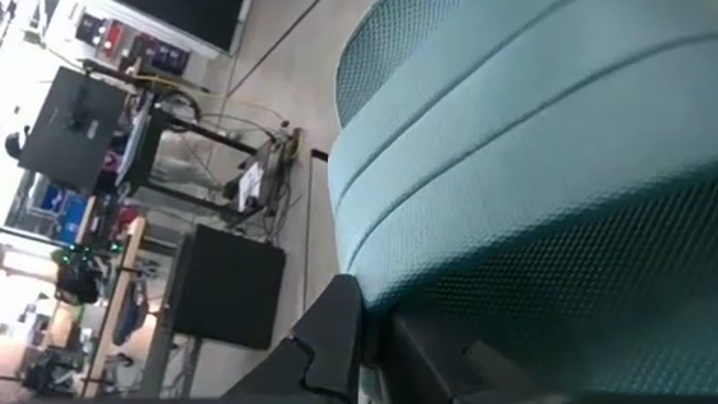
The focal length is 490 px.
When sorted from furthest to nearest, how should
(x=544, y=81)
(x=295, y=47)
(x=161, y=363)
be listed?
(x=295, y=47), (x=161, y=363), (x=544, y=81)

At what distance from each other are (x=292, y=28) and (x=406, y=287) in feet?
14.543

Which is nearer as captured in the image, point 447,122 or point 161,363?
point 447,122

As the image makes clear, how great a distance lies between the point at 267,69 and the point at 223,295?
2464 mm

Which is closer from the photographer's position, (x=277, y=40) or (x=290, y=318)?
(x=290, y=318)

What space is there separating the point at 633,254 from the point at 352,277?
0.077 m

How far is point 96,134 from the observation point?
2842 millimetres

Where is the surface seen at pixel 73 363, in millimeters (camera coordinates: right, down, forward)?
(-1770, 1003, 2882)

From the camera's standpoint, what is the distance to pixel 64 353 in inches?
109.62

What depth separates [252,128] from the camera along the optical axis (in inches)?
152.82

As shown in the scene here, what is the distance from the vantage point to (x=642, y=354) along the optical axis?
0.129 meters

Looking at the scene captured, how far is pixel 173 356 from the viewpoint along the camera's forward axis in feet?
10.251

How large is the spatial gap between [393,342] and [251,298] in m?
2.826

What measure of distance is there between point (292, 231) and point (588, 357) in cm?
293.6

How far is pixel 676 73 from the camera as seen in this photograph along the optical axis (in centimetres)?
8.5

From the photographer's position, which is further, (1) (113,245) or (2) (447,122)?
(1) (113,245)

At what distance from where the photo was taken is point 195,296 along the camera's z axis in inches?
102.56

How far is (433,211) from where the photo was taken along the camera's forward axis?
3.81 inches

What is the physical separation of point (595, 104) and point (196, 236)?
9.095ft

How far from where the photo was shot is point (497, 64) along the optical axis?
107 mm

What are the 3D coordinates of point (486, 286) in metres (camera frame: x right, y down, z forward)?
(0.033, 0.022, 0.133)

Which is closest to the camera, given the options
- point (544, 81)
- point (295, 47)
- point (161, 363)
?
point (544, 81)

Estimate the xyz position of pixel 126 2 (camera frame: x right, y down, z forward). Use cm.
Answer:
(-238.2, -204.7, 487.4)
